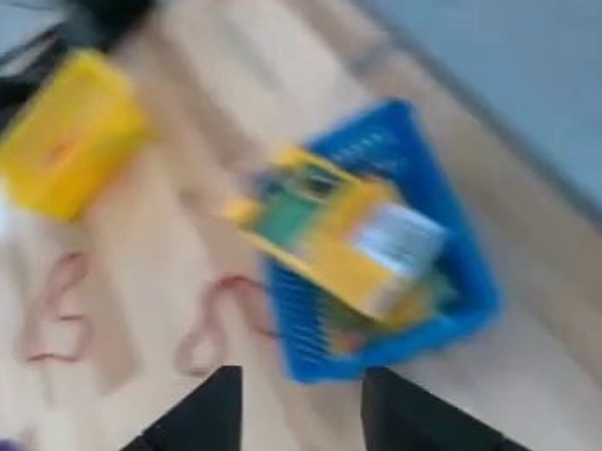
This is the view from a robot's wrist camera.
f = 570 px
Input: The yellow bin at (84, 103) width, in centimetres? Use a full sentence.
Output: The span of the yellow bin at (84, 103) from edge to edge is 15.4 centimetres.
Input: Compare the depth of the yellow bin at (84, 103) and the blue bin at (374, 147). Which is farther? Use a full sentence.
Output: Of the yellow bin at (84, 103) and the blue bin at (374, 147), the camera is farther from the yellow bin.
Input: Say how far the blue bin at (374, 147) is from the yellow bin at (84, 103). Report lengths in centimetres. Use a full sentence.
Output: The vector from the blue bin at (374, 147) to the yellow bin at (84, 103) has a length of 35.3 centimetres.
